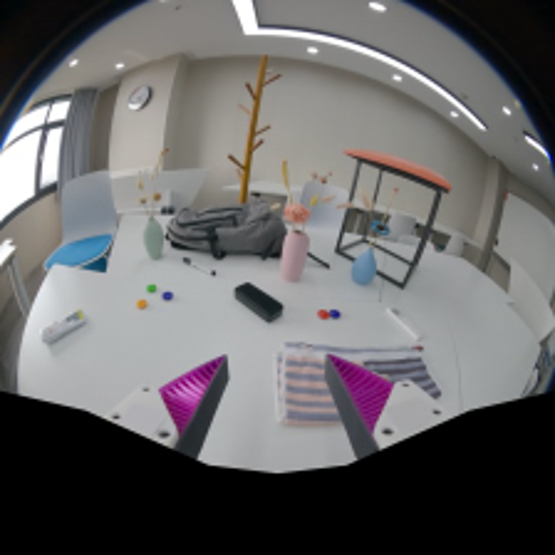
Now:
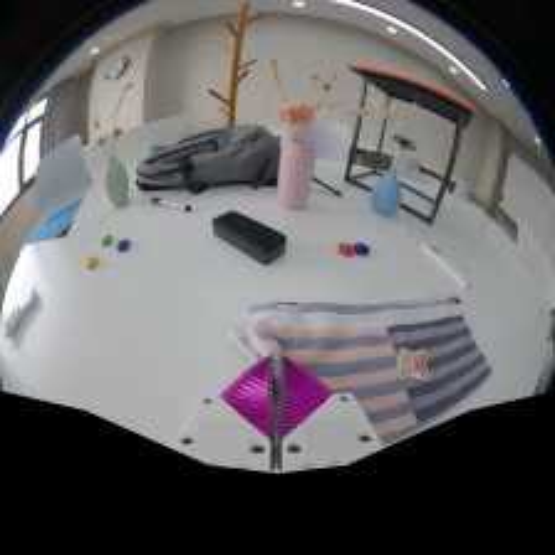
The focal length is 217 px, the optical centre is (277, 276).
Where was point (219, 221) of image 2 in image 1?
[238, 290]
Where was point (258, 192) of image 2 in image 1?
[266, 262]
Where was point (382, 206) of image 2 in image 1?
[360, 277]
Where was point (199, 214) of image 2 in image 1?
[222, 279]
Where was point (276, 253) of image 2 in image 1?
[276, 315]
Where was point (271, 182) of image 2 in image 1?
[276, 254]
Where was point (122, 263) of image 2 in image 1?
[168, 310]
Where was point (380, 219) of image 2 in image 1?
[357, 288]
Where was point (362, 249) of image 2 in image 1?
[336, 314]
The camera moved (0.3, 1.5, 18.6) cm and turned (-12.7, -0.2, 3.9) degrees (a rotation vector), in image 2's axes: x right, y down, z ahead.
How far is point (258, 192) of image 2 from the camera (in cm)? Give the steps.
Match in image 1: (266, 262)
Lens distortion: too large to triangulate
Depth by eye ≈ 53.9 cm
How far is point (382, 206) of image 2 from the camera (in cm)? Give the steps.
Match in image 1: (360, 277)
Lens distortion: too large to triangulate
Depth by eye ≈ 49.8 cm
